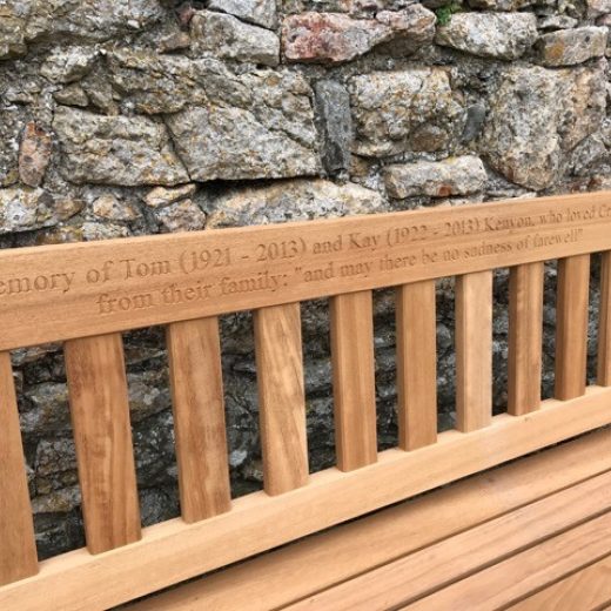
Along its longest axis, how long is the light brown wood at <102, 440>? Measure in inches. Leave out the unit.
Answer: 11.0
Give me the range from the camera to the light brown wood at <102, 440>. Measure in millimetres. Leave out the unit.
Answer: 1571
